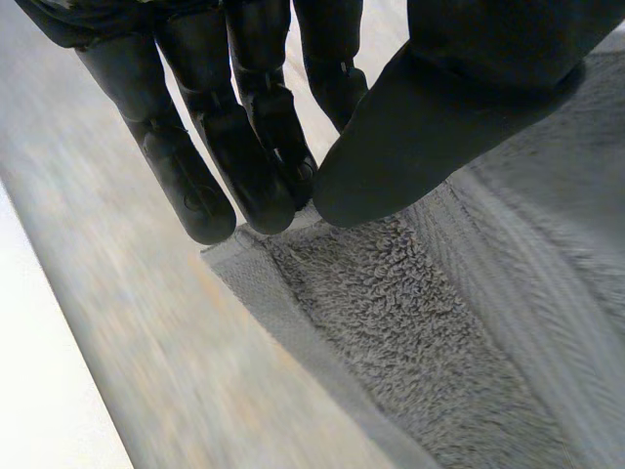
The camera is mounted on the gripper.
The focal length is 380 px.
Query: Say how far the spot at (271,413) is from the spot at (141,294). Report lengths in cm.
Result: 29.0 centimetres
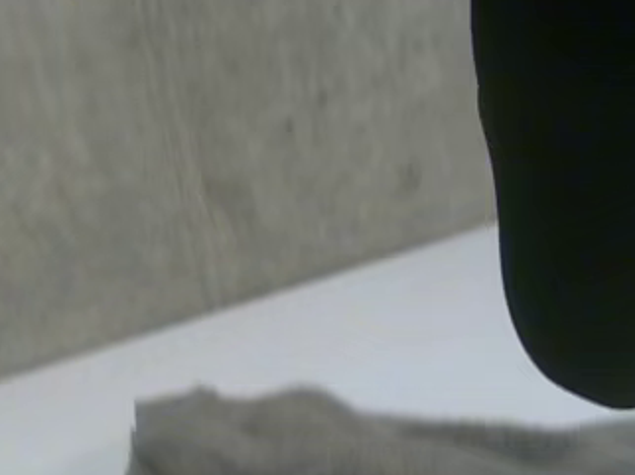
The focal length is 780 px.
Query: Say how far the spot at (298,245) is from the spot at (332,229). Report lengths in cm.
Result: 3.7 centimetres
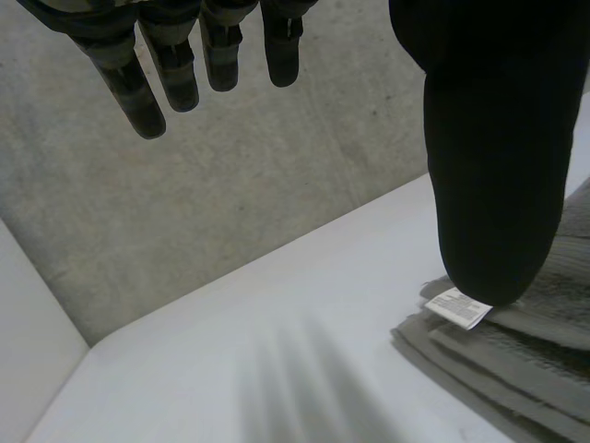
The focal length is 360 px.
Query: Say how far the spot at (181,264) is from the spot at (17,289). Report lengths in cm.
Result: 24.5 centimetres
